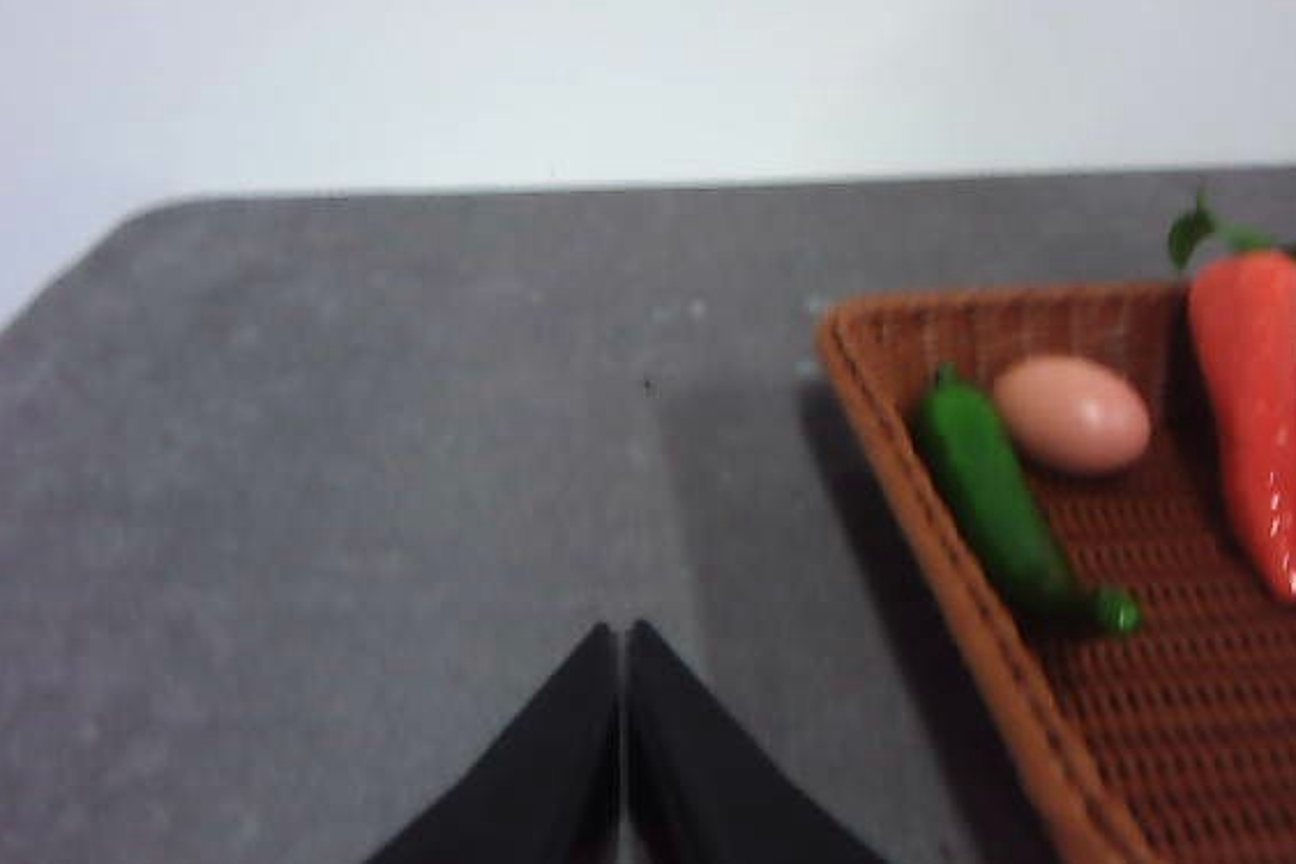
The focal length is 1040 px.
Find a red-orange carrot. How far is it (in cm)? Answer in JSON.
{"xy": [1255, 411], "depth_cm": 36.8}
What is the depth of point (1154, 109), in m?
0.732
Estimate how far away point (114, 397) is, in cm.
50.8
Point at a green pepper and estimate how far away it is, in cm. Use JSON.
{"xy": [997, 494], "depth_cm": 35.7}
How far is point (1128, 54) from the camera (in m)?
0.712
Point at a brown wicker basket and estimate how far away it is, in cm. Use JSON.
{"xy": [953, 604], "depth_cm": 27.6}
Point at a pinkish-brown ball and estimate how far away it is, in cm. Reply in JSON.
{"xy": [1075, 415], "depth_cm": 38.6}
